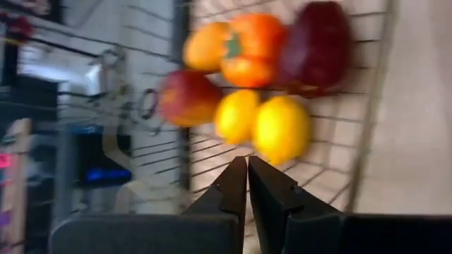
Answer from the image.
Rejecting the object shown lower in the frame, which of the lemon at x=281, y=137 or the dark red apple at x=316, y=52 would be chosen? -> the dark red apple
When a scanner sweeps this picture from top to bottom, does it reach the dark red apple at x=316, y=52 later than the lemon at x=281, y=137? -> no
